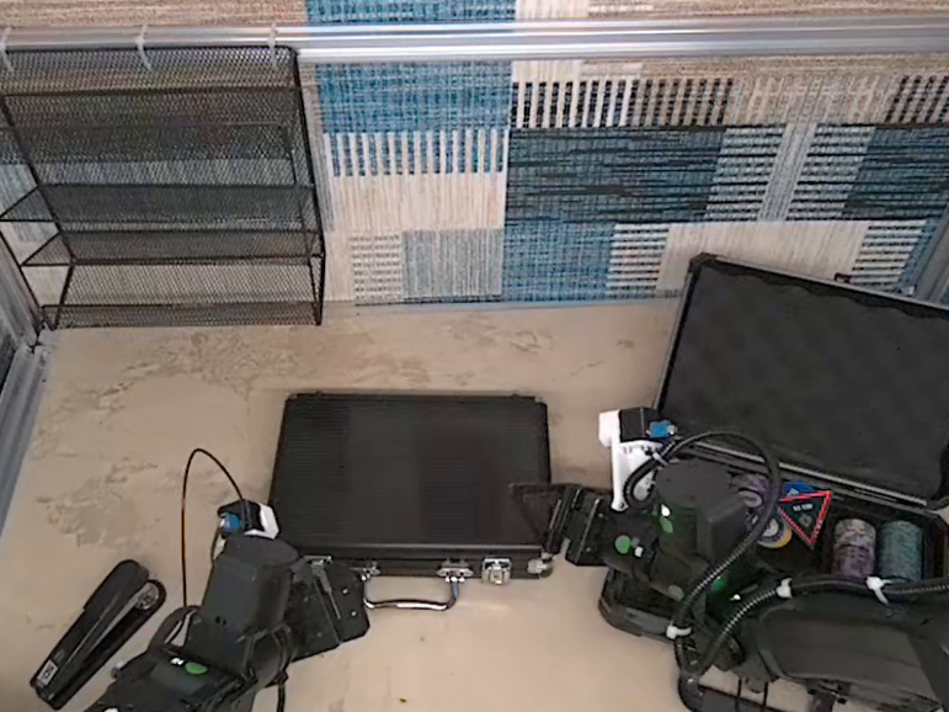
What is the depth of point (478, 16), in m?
0.959
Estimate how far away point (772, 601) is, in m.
0.684
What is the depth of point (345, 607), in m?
0.814
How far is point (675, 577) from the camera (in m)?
0.767
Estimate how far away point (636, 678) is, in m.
0.904
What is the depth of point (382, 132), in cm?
107.4
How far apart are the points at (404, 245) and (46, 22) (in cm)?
47.0
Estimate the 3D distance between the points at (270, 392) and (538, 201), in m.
0.404
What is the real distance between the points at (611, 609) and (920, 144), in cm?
66.5
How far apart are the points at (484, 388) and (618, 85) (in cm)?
38.2
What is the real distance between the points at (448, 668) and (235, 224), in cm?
60.0
